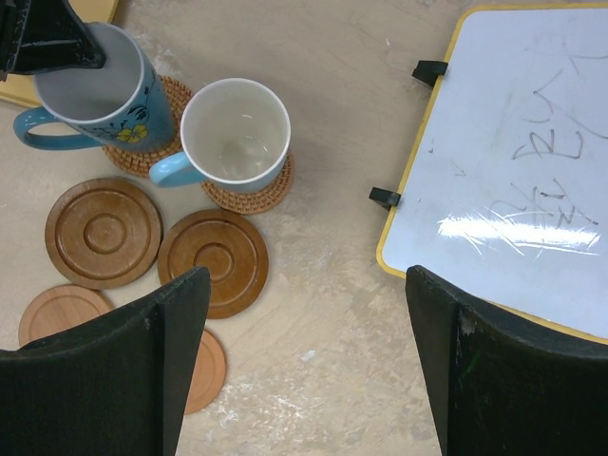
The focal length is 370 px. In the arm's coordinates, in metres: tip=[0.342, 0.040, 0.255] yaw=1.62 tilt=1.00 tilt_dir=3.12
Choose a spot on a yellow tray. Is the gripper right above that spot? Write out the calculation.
Yellow tray: at (17, 90)
Spot straight below the gripper: (286, 271)
Gap right in the image ≈ -0.270 m
Gap up in the image ≈ 0.182 m
Image right, in the arm's axes = (cos(yaw), sin(yaw)) = (cos(1.62), sin(1.62)) = (-0.049, 0.999)
Image up, in the arm's axes = (-sin(yaw), cos(yaw)) = (-0.999, -0.049)
Move = gap right * image right + gap up * image up = -0.270 * (-0.049, 0.999) + 0.182 * (-0.999, -0.049) = (-0.169, -0.279) m
New position = tip + move = (0.342, 0.040) + (-0.169, -0.279) = (0.173, -0.239) m
Length of the move = sqrt((-0.169)^2 + (-0.279)^2) = 0.326 m
Lined up (within 0.02 m)? 0.326 >= 0.02, so no
